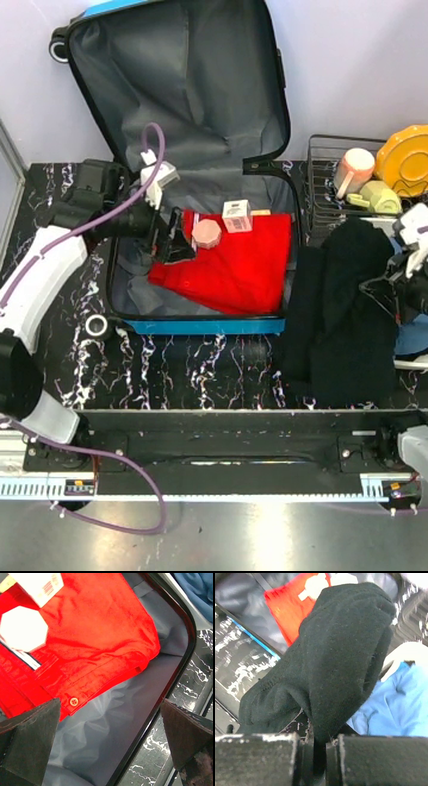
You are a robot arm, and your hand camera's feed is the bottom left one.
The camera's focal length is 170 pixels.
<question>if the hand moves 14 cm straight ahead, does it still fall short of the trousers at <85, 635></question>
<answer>yes</answer>
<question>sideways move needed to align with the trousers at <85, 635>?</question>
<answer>4.8 cm left, roughly.</answer>
